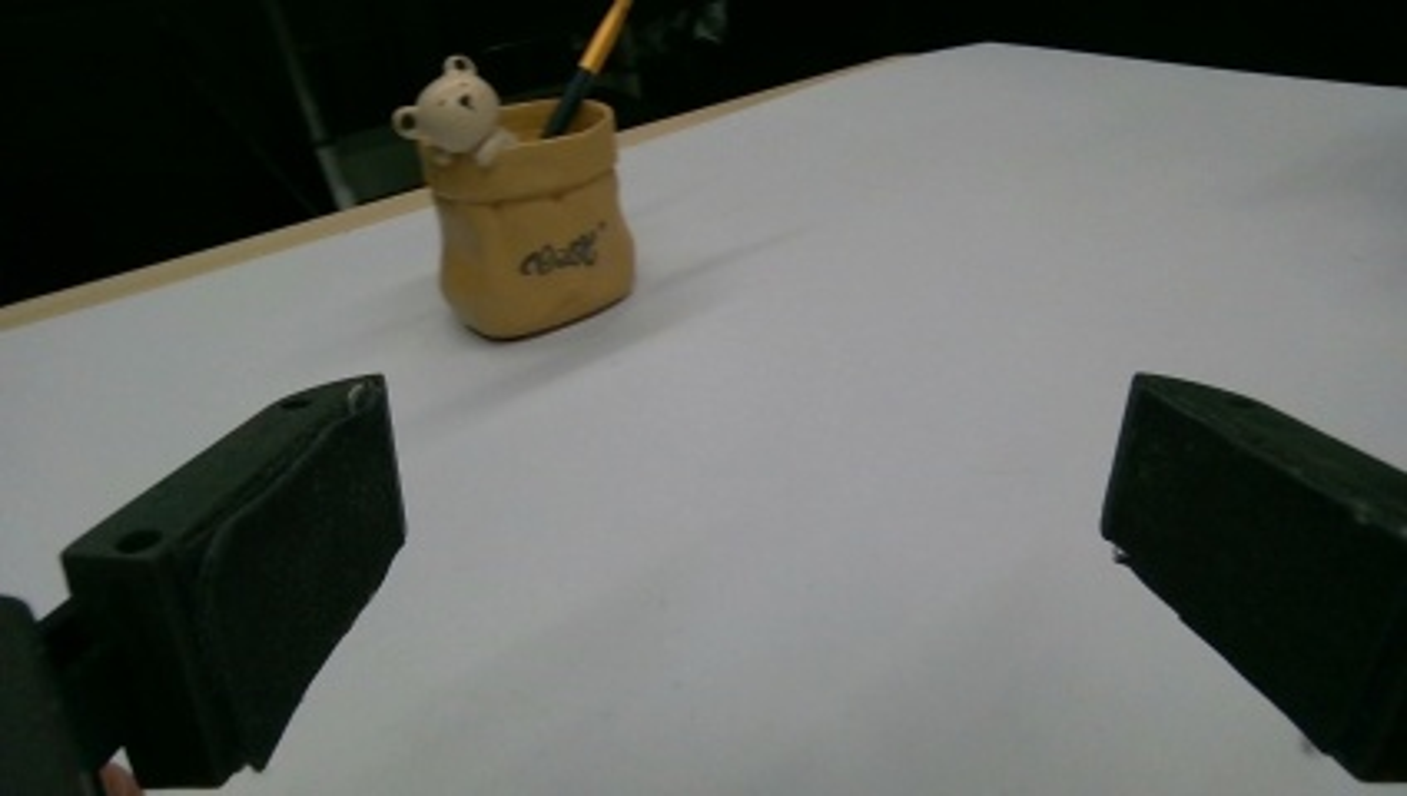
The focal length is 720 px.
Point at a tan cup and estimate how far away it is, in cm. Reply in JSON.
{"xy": [535, 237], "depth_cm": 27.7}
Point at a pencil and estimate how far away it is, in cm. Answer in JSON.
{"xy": [582, 74], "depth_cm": 30.1}
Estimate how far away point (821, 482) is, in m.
0.220
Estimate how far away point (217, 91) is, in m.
1.486
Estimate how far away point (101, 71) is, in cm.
138.0
